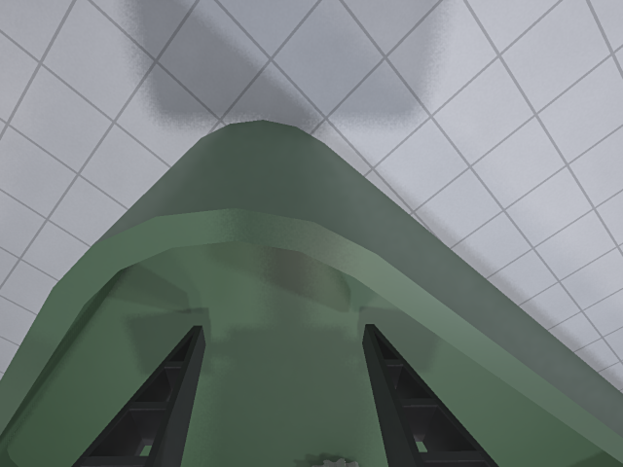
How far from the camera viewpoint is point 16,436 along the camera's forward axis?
16.1cm

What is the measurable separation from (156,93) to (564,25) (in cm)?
11.6

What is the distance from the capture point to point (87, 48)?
3.36 inches

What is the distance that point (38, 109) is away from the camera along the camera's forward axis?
91 mm

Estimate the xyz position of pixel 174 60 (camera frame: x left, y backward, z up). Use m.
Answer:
(0.039, -0.089, 0.049)

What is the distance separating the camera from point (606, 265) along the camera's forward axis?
13.7cm

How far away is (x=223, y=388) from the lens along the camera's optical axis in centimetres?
15.3

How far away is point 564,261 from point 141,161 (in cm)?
16.1

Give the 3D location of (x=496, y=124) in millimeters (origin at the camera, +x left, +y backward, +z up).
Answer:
(-57, -106, 34)

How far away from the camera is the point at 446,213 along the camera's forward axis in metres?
0.120

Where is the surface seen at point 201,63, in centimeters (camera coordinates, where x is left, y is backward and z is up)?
(3.2, -9.0, 4.8)

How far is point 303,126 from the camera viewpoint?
101 mm

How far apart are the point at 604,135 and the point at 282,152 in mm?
108

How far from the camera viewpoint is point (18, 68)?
0.282 ft

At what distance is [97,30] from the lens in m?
0.084
